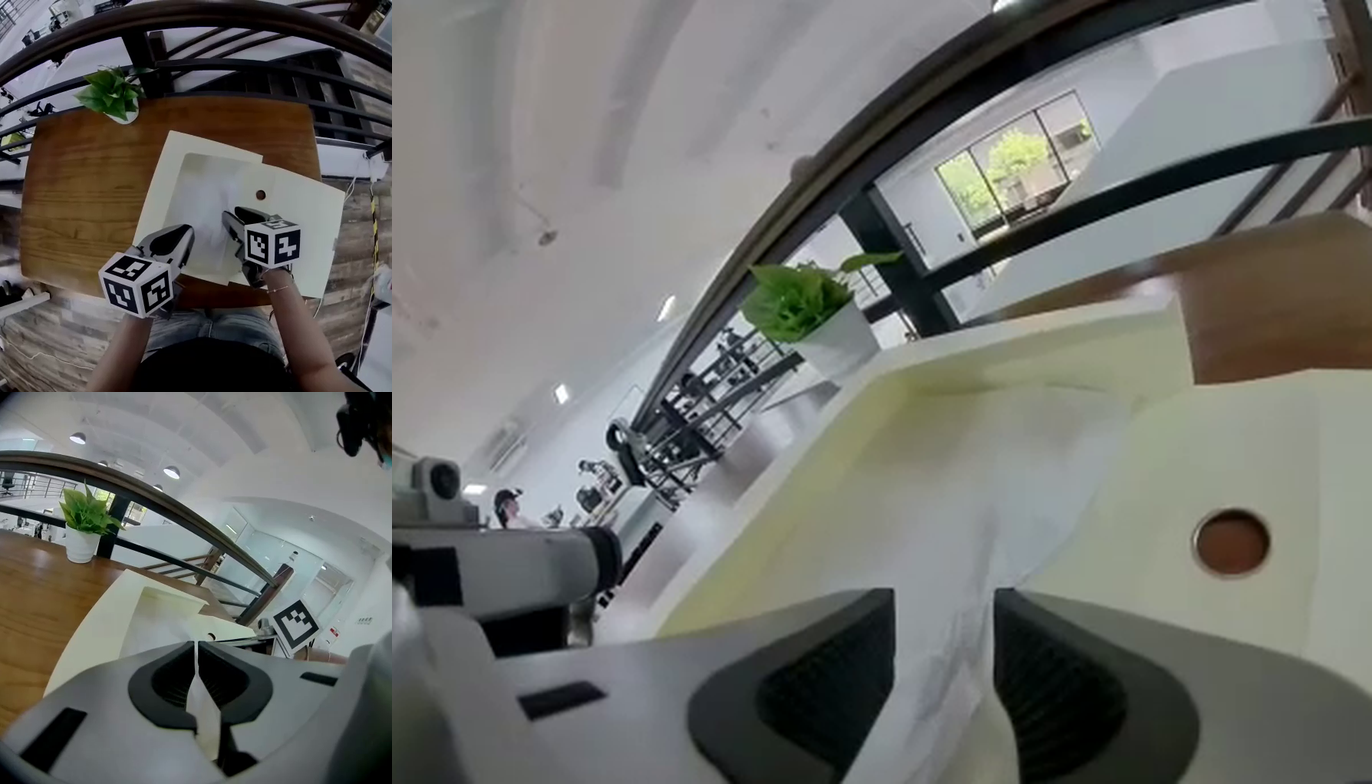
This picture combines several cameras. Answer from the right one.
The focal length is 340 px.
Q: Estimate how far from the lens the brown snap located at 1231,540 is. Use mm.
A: I'd say 75 mm.
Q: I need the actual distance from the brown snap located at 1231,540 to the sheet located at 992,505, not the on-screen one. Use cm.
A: Around 11 cm.
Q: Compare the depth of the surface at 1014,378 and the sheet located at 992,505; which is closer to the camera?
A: The sheet located at 992,505 sits closer.
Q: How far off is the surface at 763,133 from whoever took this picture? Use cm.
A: 425 cm from the camera.
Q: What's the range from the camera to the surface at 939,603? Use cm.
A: Close to 14 cm.
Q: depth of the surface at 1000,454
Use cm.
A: Around 19 cm.
